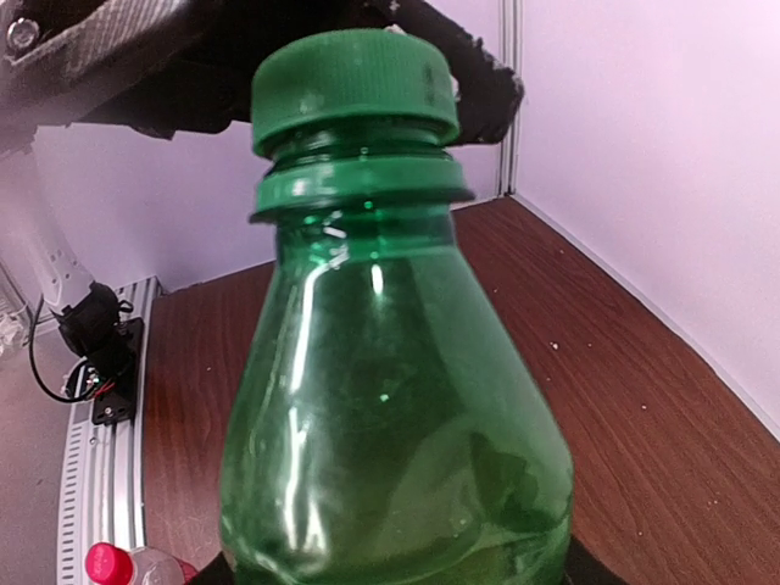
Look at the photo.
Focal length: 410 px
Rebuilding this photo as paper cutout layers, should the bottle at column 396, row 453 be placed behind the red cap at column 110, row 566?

no

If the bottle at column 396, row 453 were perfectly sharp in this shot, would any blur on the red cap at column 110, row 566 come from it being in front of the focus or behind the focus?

behind the focus

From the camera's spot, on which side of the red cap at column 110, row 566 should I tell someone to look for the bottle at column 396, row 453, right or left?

right

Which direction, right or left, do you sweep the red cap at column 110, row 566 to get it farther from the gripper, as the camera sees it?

left

